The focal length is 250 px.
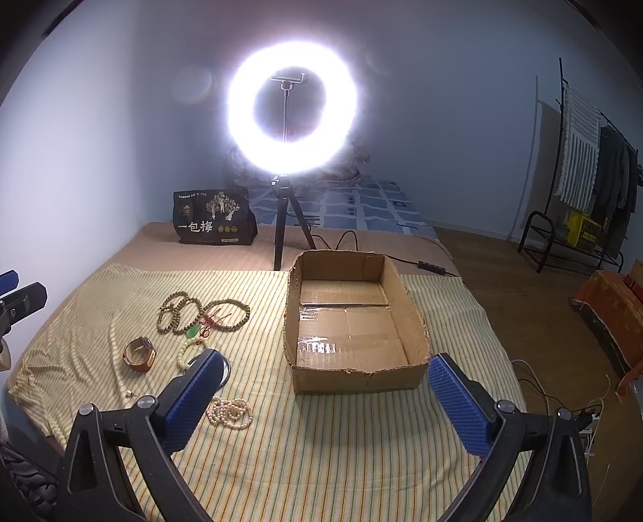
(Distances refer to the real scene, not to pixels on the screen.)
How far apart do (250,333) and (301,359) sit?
3.74 inches

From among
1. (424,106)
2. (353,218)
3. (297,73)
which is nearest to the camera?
(297,73)

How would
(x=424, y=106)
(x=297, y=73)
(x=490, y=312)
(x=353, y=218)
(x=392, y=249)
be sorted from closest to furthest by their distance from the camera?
(x=297, y=73) < (x=392, y=249) < (x=353, y=218) < (x=490, y=312) < (x=424, y=106)

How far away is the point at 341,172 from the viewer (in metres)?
1.211

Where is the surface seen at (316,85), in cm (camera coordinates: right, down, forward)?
(-1.2, -35.2, 34.7)

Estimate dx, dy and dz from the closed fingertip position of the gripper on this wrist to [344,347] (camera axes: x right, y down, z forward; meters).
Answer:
(0.029, 0.062, 0.218)

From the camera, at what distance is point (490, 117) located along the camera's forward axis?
4.067 ft

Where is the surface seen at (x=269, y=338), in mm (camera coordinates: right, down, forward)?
(-82, 89, 361)

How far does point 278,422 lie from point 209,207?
0.547m

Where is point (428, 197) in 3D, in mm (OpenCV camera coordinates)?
(803, -629, 1701)

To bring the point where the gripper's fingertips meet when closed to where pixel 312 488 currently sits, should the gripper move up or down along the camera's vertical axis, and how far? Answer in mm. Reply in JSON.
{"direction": "down", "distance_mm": 177}

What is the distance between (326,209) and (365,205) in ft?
0.647

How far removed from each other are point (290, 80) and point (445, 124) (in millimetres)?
1573

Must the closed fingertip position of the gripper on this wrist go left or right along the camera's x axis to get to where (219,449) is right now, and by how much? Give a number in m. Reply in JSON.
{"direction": "left", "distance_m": 0.118}

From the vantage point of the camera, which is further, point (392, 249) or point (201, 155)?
point (201, 155)

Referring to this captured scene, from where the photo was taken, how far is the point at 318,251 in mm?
460

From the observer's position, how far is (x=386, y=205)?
1054 mm

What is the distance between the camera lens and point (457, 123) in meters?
1.338

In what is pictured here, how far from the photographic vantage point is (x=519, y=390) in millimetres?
271

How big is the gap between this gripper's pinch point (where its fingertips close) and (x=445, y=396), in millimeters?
67

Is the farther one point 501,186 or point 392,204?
point 501,186

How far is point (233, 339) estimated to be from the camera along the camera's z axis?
1.156 ft

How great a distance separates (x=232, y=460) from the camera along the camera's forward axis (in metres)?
0.202

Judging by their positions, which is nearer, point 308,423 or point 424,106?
point 308,423

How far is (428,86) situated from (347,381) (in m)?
1.894

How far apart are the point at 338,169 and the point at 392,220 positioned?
20.36 inches

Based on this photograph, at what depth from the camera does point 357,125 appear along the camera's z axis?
146.5cm
